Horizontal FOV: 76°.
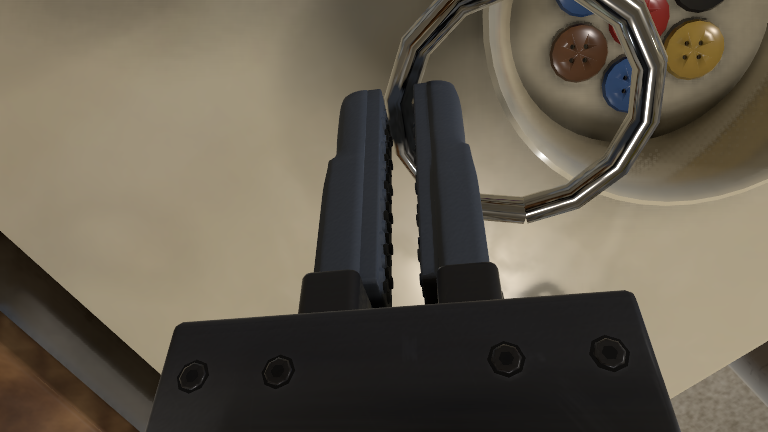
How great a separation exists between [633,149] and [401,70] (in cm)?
6.2

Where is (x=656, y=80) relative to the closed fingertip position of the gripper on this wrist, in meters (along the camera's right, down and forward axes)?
(0.060, -0.005, -0.012)

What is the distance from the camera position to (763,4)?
0.669 feet

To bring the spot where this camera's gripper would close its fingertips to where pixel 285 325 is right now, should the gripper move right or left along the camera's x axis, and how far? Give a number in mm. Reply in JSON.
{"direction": "left", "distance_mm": 19}

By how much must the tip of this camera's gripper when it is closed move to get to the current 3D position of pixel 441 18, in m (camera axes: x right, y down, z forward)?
(0.009, -0.018, -0.015)

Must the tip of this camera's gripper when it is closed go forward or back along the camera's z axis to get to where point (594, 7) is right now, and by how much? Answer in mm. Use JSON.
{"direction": "back", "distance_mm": 18}

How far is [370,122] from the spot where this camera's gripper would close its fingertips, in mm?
16

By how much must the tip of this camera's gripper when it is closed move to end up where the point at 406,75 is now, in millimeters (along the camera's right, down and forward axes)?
(1, -7, -8)

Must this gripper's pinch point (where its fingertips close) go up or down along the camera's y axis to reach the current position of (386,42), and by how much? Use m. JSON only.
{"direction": "up", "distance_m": 0.053}

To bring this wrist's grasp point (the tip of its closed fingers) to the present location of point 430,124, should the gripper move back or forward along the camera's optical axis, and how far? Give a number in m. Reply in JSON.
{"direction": "back", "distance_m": 0.018}

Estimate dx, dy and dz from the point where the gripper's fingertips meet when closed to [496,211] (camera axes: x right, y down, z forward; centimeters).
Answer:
(2.7, 2.6, 1.1)

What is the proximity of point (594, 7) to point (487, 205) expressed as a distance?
0.055 m

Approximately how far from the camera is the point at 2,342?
28.5cm

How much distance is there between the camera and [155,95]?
0.248 m

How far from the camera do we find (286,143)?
24.8 cm

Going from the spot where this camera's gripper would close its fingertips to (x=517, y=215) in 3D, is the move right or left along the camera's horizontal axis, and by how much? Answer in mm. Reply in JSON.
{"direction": "right", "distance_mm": 33}

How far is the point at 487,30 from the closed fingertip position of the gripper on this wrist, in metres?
0.065

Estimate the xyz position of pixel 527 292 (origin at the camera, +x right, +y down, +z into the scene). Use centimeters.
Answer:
(7.5, 4.0, 25.7)

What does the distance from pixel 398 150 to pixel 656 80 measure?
0.064m

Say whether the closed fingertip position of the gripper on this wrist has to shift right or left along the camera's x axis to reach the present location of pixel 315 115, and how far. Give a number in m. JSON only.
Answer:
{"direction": "left", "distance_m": 0.038}
